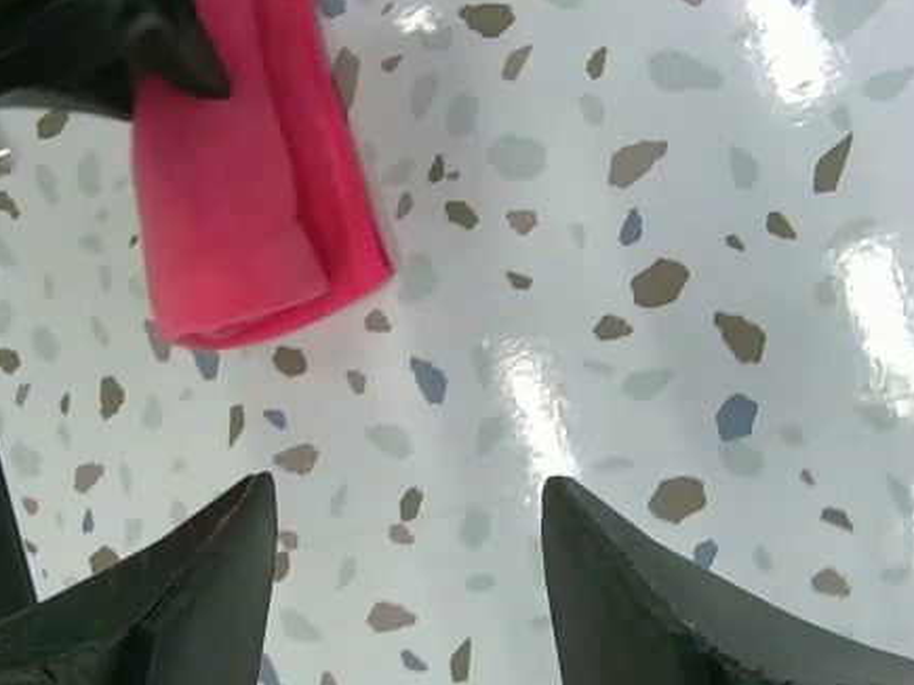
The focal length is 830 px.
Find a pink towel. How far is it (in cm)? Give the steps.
Pixel: (260, 235)
Edges: (134, 144), (330, 88)
Size in the image = √((330 - 134)² + (144 - 88)²) = 204 px
Physical size ≈ 7.5 cm
Depth = focal length · physical size / size in the image = 830 · 7.5 / 204 = 30.5 cm
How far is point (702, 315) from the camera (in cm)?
26.6
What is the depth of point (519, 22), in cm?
28.4
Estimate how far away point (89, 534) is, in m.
0.385
